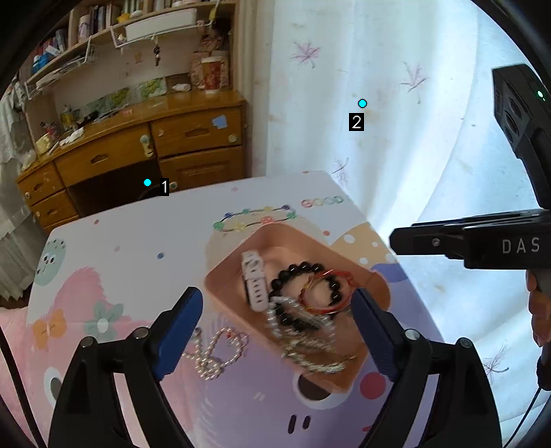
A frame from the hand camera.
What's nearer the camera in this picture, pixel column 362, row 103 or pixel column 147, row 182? pixel column 362, row 103
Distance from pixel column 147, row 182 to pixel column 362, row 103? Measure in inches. 42.4
